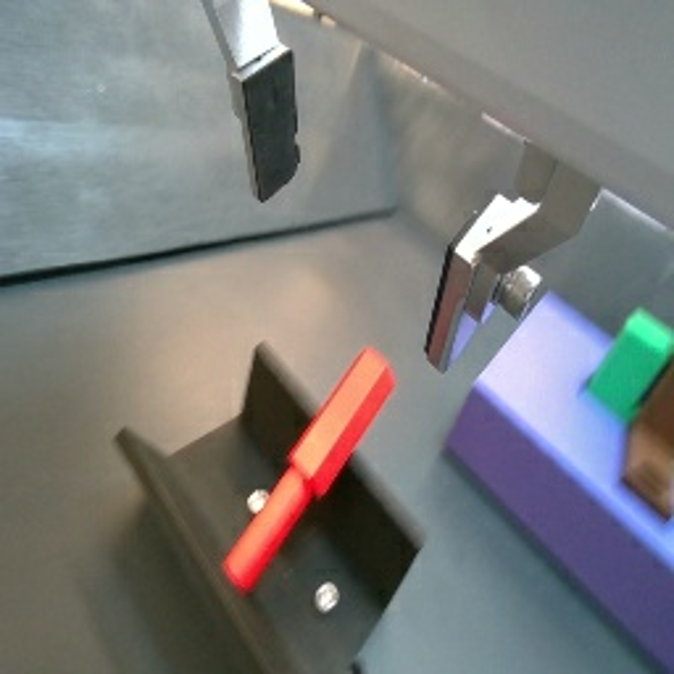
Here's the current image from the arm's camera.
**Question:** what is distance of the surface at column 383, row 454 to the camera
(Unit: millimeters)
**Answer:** About 289mm.

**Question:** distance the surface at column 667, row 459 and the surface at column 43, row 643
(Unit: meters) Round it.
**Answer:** About 0.37m.

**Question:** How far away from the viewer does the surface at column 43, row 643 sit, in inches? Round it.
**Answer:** About 6in.

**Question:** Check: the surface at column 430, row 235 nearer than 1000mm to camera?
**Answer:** Yes.

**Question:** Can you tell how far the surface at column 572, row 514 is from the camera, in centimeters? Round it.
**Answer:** About 26cm.

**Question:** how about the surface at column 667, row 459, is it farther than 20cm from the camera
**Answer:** Yes.

